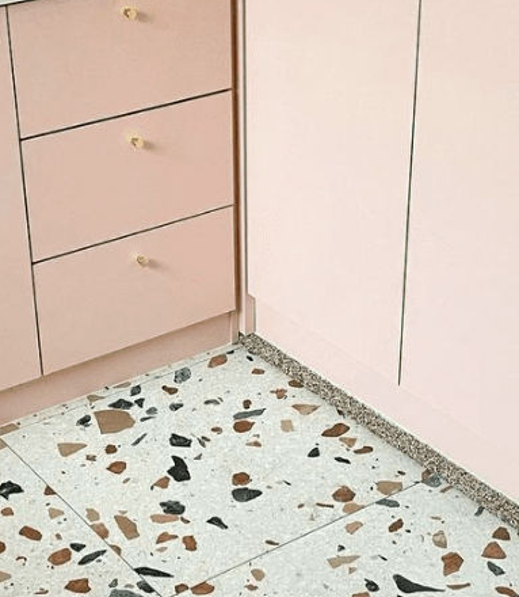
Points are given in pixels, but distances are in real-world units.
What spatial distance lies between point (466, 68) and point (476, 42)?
0.04 meters

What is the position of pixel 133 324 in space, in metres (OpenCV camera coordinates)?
(-0.23, 0.05, 2.23)

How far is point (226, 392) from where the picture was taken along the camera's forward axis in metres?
2.28

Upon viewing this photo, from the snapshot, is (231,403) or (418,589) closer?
(418,589)

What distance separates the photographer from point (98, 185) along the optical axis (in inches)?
81.4

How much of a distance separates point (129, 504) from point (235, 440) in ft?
0.78

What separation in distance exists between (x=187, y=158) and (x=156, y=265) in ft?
0.67

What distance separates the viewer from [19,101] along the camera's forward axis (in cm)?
191

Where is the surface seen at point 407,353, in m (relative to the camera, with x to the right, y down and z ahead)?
(0.24, 0.09, 2.01)

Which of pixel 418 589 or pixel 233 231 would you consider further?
pixel 233 231

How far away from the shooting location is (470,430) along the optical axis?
6.43 ft

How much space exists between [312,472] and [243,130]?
0.61m

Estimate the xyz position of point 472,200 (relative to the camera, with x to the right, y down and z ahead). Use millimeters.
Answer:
(306, -143, 1788)

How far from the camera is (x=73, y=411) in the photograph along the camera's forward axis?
222 cm

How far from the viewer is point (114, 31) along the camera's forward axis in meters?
1.96

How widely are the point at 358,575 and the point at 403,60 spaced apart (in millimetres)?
757

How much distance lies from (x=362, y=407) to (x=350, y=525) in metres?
0.30

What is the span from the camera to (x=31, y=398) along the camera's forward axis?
2.20 metres

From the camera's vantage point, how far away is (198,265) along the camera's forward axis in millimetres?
2270

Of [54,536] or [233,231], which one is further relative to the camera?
[233,231]

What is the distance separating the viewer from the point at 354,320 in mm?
2105
